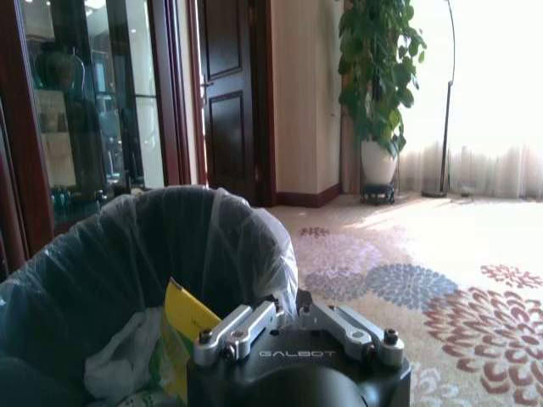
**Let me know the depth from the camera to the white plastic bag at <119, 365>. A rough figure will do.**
It's 0.2 m away.

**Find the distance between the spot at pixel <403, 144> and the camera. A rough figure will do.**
It's 2.3 m away.

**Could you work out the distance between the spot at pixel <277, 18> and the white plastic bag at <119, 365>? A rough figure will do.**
Around 2.5 m.

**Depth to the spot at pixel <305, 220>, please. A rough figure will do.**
Its depth is about 2.1 m.

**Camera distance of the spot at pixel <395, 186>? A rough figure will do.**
2.9 m.

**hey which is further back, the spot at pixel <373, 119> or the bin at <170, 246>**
I think the spot at pixel <373, 119>.

